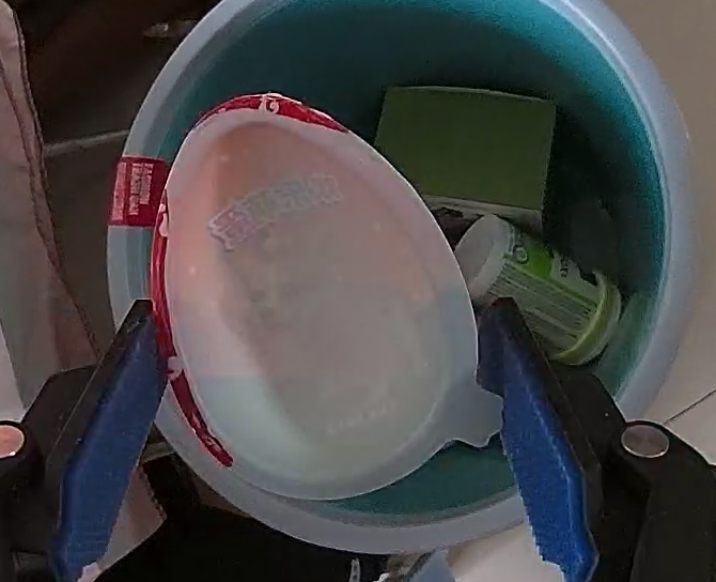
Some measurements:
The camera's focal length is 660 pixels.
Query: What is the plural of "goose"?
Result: Geese
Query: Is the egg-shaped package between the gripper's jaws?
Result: Yes, it is.
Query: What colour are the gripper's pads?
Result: Dark blue
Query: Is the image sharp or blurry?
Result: Blurry
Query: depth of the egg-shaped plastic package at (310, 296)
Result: 11.1cm.
